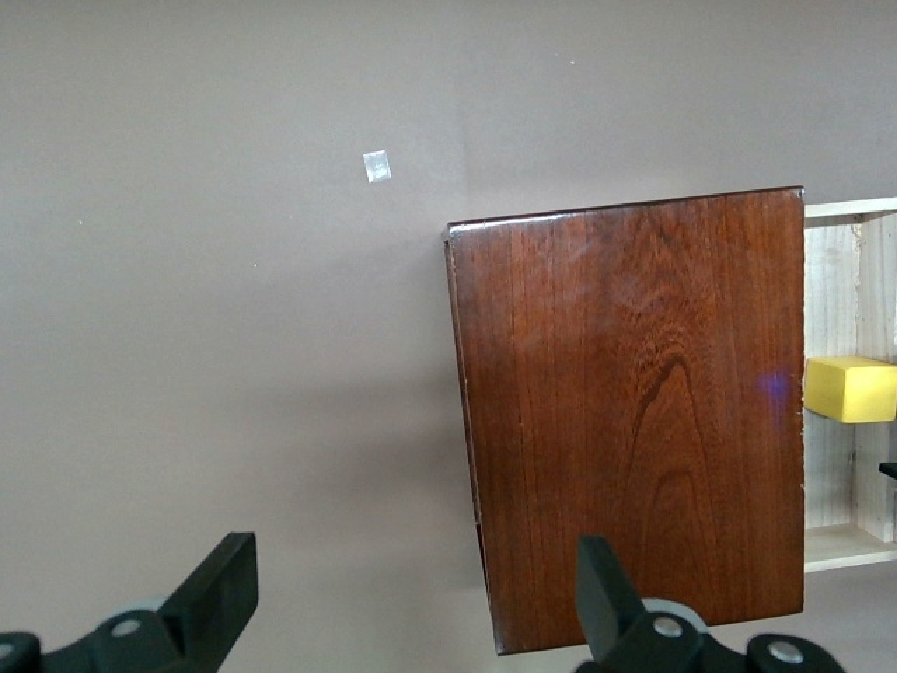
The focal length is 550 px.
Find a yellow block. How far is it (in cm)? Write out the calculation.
Pixel: (848, 389)
Edge pixels: (850, 356), (850, 422)
Size in pixels = 422 − 356 = 66 px
Physical size ≈ 6.0 cm
Depth = focal length × physical size / size in pixels = 550 × 6.0 / 66 = 50.0 cm
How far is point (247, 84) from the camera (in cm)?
54.9
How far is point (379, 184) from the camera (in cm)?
57.1
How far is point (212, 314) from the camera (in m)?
0.584
